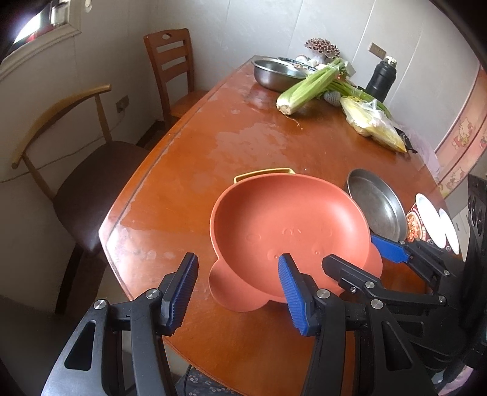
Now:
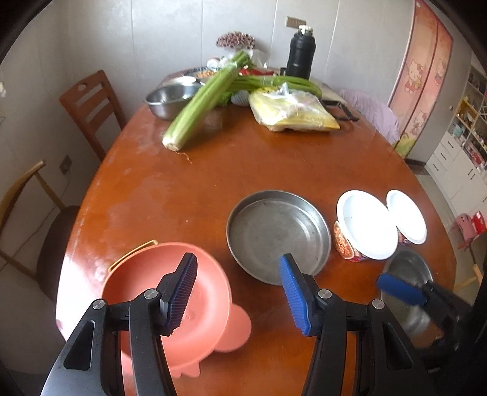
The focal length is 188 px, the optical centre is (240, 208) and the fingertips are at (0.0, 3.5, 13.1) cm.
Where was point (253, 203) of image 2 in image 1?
[357, 178]
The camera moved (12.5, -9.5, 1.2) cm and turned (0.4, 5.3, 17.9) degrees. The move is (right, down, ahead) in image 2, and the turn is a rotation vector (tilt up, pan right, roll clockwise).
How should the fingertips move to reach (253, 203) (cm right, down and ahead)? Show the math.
In image 1: (357, 178)
Lens distortion: too large to triangulate
Depth by eye ≈ 27.0 cm
Right of the camera ≈ 2.0 cm
Down from the camera ≈ -0.6 cm
Offset = (right, down, depth) - fingertips = (2.0, -0.6, 27.0) - (0.0, 3.5, 13.1) = (2.0, -4.1, 13.9) cm
Between the fingers? no
